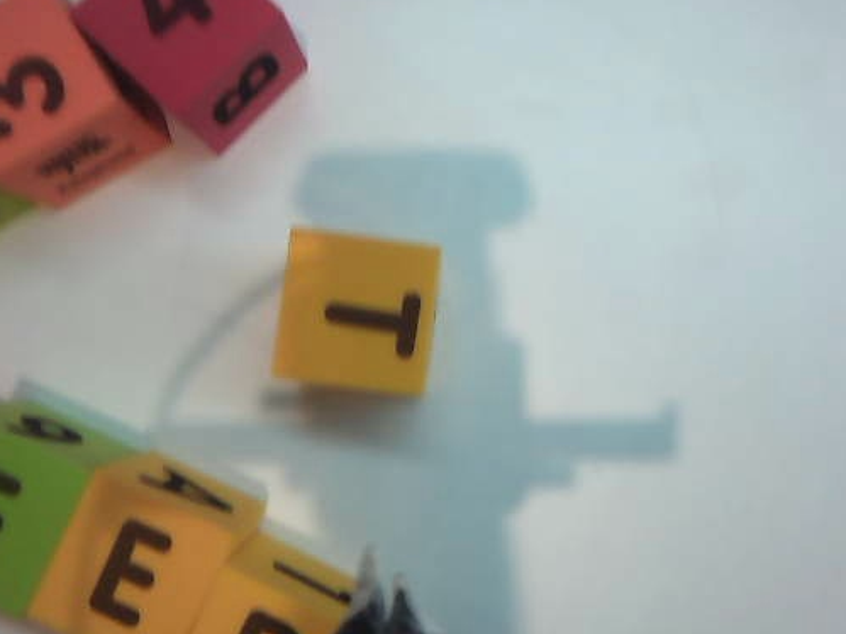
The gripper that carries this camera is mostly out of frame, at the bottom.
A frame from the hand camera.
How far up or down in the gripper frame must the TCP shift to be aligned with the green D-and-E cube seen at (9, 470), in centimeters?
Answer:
Down: 9.2 cm.
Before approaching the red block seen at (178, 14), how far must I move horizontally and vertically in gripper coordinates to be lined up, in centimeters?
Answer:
Left: 8.7 cm and up: 3.1 cm.
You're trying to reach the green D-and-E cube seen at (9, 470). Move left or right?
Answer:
Left.
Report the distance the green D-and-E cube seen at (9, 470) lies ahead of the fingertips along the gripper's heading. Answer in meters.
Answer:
0.119 m.
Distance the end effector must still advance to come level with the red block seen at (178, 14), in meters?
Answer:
0.204 m.
